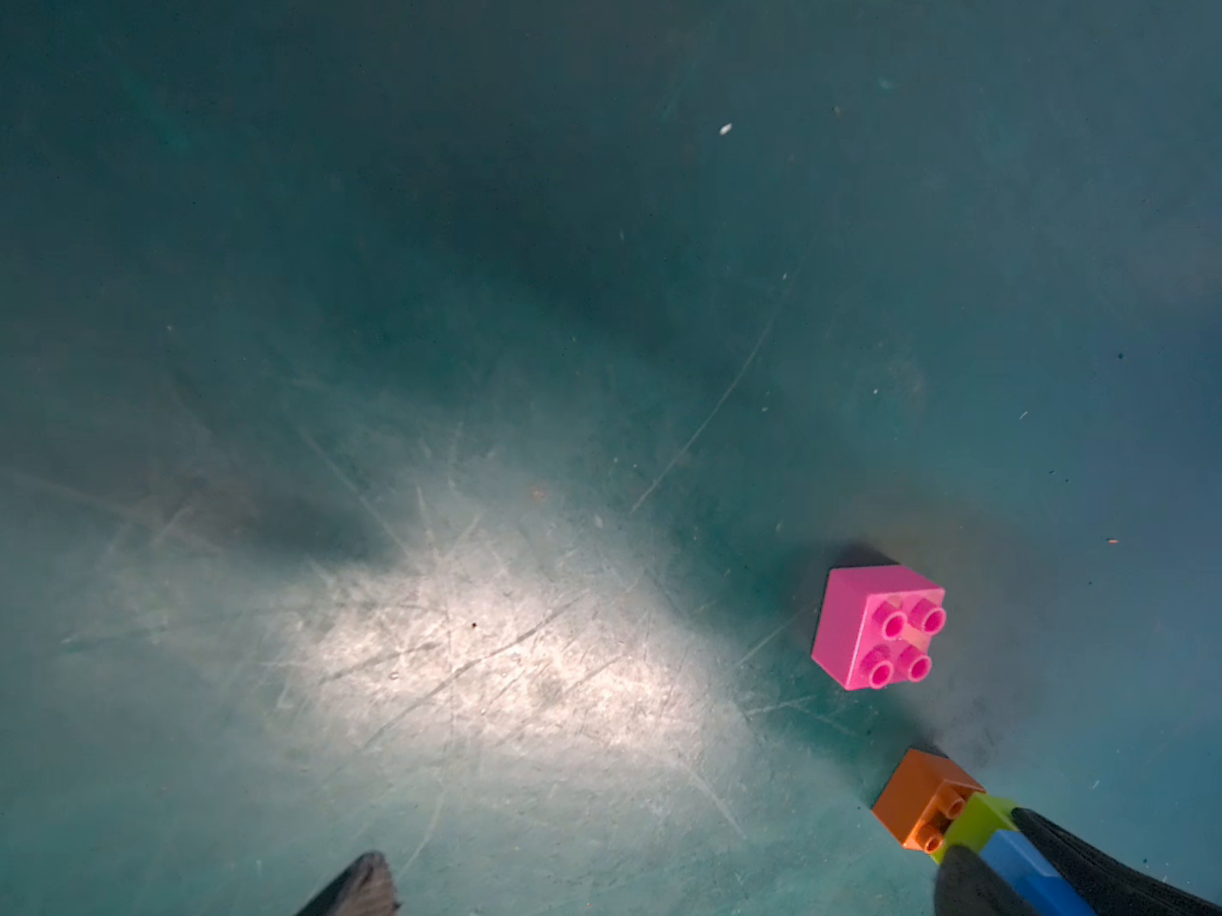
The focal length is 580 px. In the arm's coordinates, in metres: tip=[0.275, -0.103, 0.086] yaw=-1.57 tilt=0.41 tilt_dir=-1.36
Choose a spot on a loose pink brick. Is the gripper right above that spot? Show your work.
Loose pink brick: at (881, 628)
Where the gripper would land: (563, 615)
Gap right in the picture ~ 0.092 m
Gap up in the picture ~ -0.014 m
Picture right, in the arm's axes = (cos(yaw), sin(yaw)) = (cos(-1.57), sin(-1.57)) = (0.001, -1.000)
Picture up, in the arm's axes = (-sin(yaw), cos(yaw)) = (1.000, 0.001)
Move = gap right * picture right + gap up * picture up = 0.092 * (0.001, -1.000) + (-0.014) * (1.000, 0.001) = (-0.014, -0.092) m
Goal = tip + move = (0.275, -0.103) + (-0.014, -0.092) = (0.261, -0.195) m
Distance to move = sqrt((-0.014)**2 + (-0.092)**2) = 0.093 m
Lined up (within 0.02 m)? 0.093 >= 0.02, so no
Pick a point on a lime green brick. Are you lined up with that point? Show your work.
Lime green brick: at (977, 821)
Where the gripper would land: (563, 615)
Gap right in the picture ~ 0.146 m
Gap up in the picture ~ -0.102 m
Picture right, in the arm's axes = (cos(yaw), sin(yaw)) = (cos(-1.57), sin(-1.57)) = (0.001, -1.000)
Picture up, in the arm's axes = (-sin(yaw), cos(yaw)) = (1.000, 0.001)
Move = gap right * picture right + gap up * picture up = 0.146 * (0.001, -1.000) + (-0.102) * (1.000, 0.001) = (-0.102, -0.146) m
Goal = tip + move = (0.275, -0.103) + (-0.102, -0.146) = (0.173, -0.249) m
Distance to move = sqrt((-0.102)**2 + (-0.146)**2) = 0.178 m
Lined up (within 0.02 m)? 0.178 >= 0.02, so no
